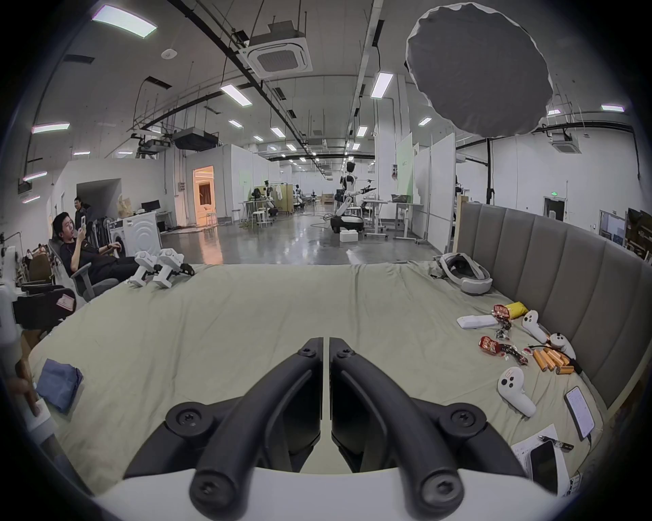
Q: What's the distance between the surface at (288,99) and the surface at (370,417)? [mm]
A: 7974 millimeters
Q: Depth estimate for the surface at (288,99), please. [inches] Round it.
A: 208 inches
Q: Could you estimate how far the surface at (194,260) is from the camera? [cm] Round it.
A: 288 centimeters
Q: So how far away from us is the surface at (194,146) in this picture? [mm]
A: 4995 millimeters
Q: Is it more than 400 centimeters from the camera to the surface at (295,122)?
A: Yes
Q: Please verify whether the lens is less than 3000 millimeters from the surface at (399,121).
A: No
